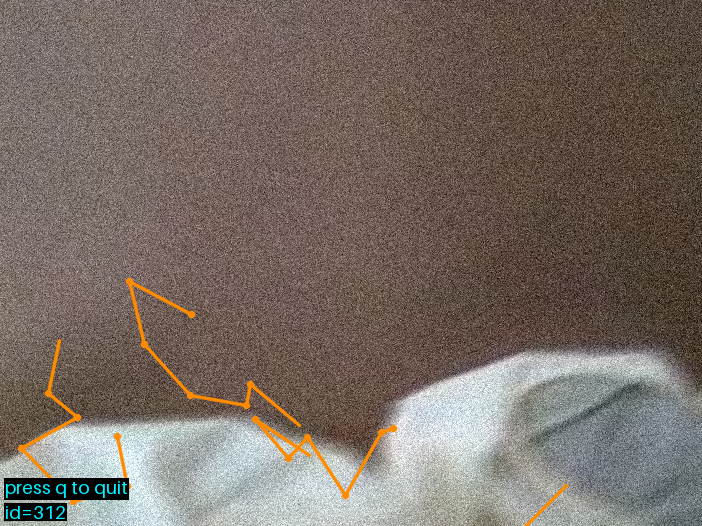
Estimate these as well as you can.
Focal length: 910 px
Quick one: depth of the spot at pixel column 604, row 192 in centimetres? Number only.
12.5
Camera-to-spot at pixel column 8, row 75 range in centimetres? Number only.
11.2
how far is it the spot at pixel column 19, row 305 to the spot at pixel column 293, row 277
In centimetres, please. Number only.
3.4
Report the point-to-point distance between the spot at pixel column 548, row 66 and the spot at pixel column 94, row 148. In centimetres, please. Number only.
5.8
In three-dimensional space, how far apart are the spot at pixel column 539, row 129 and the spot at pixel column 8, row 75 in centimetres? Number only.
6.5
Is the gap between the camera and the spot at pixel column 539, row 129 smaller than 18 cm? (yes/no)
Yes
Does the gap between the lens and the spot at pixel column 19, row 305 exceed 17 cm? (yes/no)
No
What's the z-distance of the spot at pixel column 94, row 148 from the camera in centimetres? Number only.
11.5
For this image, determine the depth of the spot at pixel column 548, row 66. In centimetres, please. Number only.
11.9
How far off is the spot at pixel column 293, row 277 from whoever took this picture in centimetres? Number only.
12.4
